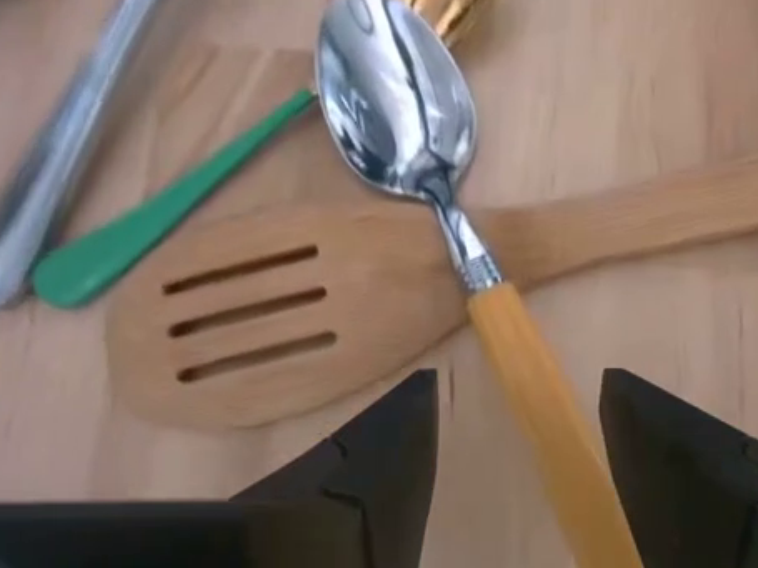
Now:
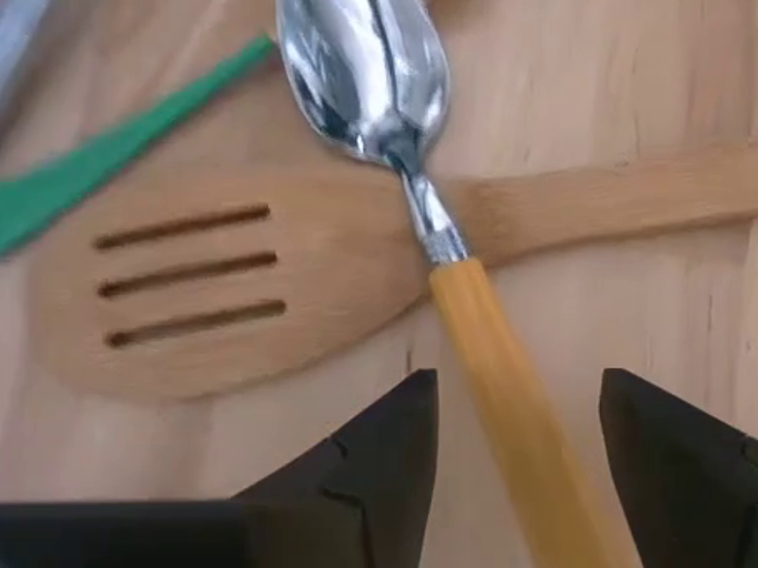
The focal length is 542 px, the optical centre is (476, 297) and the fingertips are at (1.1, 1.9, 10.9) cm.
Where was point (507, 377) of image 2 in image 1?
[543, 391]
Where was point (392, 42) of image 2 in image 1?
[423, 91]
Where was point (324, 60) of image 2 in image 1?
[362, 113]
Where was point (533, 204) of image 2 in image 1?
[561, 227]
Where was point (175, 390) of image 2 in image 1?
[240, 420]
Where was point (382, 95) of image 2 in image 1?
[415, 138]
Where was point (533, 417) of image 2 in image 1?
[571, 431]
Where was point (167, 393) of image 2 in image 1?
[233, 423]
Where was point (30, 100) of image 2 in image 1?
[101, 167]
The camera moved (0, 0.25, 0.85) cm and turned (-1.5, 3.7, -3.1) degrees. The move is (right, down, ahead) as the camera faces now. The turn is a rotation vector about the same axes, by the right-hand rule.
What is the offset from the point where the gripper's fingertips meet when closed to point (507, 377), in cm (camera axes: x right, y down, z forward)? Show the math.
Same point in image 1: (543, 391)
Lens distortion: small
Without the rotation = (543, 391) rotated by (1.5, -3.7, 3.1) degrees = (503, 378)
Disparity in x = 503 - 507 = -4 px, too small to triangulate
Estimated depth ≈ 11.5 cm
Right of the camera = (x - centre x) · depth / focal length = (507 - 476) · 11.5 / 542 = 0.7 cm
Down from the camera = (y - centre y) · depth / focal length = (377 - 297) · 11.5 / 542 = 1.7 cm
Offset = (right, down, depth) - fingertips = (0.7, 1.7, 11.5) - (1.1, 1.9, 10.9) = (-0.4, -0.2, 0.6) cm
Would closing now pinch that exact spot? maybe
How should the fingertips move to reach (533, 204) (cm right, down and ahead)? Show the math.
Same point in image 1: (561, 227)
Lens distortion: small, but the shift is too small to rely on once the turn is undone
Estimated depth ≈ 14.5 cm
Right of the camera = (x - centre x) · depth / focal length = (533 - 476) · 14.5 / 542 = 1.5 cm
Down from the camera = (y - centre y) · depth / focal length = (204 - 297) · 14.5 / 542 = -2.5 cm
Offset = (right, down, depth) - fingertips = (1.5, -2.5, 14.5) - (1.1, 1.9, 10.9) = (0.4, -4.4, 3.6) cm
Would closing now pinch that exact spot? no
